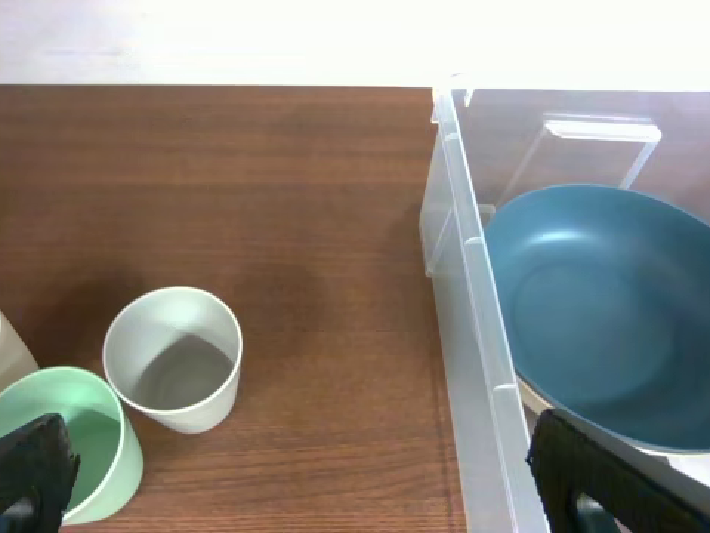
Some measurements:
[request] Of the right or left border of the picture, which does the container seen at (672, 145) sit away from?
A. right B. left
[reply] B
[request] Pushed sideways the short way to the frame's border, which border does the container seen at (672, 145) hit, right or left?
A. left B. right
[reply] B
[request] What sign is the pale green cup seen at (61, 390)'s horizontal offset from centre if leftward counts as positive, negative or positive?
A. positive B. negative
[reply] A
